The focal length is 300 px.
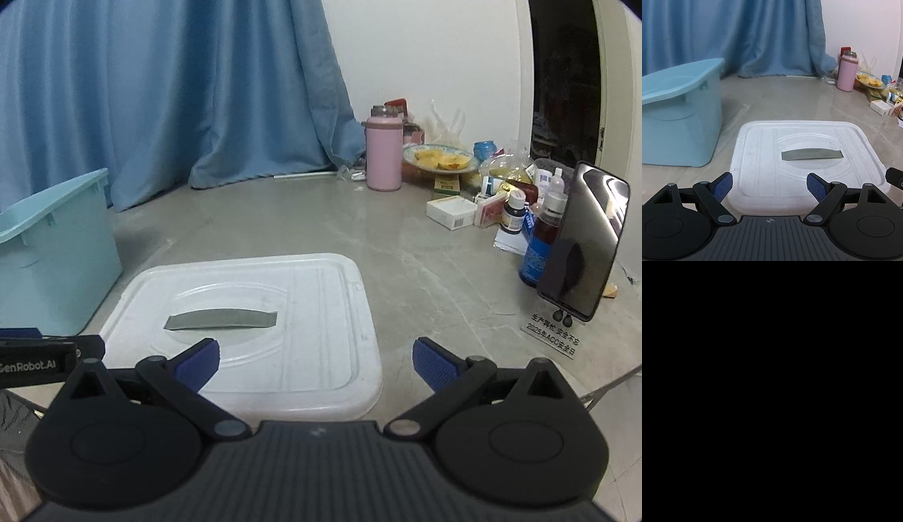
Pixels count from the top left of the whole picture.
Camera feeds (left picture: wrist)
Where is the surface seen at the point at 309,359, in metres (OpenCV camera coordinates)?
(-0.008, 0.077, 0.250)

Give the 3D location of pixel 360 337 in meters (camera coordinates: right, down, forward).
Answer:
(0.038, 0.060, 0.264)

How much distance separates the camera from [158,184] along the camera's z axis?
0.726 meters

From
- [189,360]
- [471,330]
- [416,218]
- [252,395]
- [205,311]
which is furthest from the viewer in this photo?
[416,218]

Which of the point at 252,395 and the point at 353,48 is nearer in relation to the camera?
the point at 252,395

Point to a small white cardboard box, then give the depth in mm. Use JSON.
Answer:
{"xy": [452, 212], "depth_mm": 460}

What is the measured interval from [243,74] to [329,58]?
0.736 feet

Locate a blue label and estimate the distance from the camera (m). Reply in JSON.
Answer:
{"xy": [540, 245], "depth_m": 0.293}

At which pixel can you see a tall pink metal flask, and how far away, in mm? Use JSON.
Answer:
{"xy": [384, 151], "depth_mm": 582}

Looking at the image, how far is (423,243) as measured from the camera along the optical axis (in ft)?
1.410

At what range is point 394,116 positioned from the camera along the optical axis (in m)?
0.550

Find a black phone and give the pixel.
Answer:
[584,241]

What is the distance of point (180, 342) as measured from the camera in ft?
0.897

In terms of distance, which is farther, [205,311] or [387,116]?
[387,116]

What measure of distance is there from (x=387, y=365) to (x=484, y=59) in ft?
3.165

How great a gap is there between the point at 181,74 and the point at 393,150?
0.571m

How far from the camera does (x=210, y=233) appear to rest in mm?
509

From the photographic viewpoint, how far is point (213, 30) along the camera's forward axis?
1.833 ft

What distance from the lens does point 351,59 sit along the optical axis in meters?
0.671

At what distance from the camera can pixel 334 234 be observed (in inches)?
18.48

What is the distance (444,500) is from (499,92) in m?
1.081
